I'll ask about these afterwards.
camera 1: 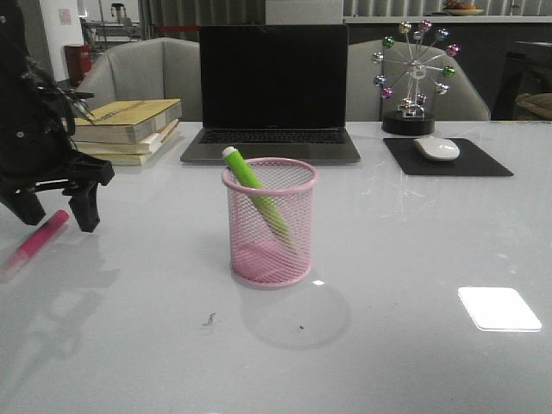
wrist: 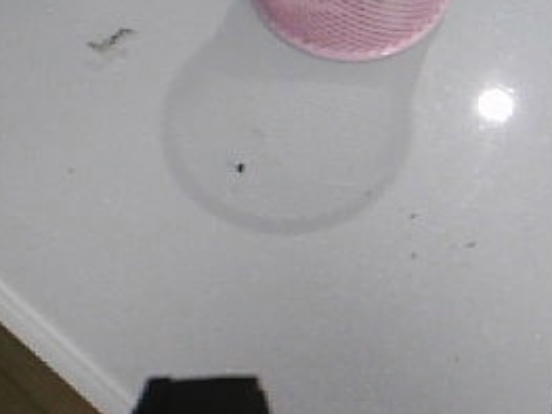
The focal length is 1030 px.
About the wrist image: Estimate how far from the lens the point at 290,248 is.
Somewhere near 36.3 cm.
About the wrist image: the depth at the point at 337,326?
Approximately 34.9 cm.
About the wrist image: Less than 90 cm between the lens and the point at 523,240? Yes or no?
yes
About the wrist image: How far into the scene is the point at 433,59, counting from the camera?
It's about 39.6 cm away.
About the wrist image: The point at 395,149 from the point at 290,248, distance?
It comes to 5.5 cm.
